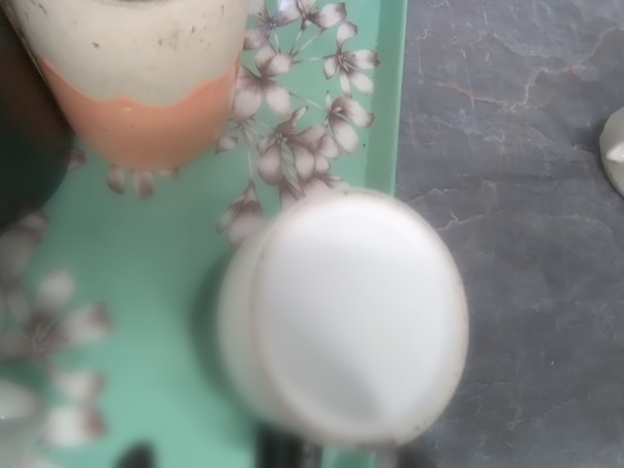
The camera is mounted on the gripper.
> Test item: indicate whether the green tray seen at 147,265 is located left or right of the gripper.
left
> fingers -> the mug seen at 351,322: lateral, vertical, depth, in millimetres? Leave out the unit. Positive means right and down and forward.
[22, -24, 21]
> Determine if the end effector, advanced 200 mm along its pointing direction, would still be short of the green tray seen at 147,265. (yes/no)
No.
